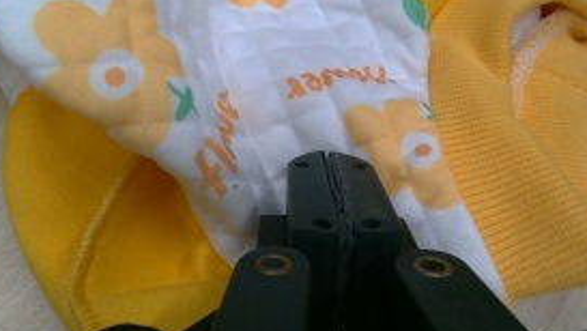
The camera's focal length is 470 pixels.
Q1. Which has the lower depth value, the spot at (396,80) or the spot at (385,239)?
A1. the spot at (385,239)

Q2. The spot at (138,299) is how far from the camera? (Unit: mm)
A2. 87 mm

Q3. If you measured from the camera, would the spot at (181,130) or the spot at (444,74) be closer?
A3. the spot at (181,130)

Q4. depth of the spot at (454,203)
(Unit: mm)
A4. 87 mm

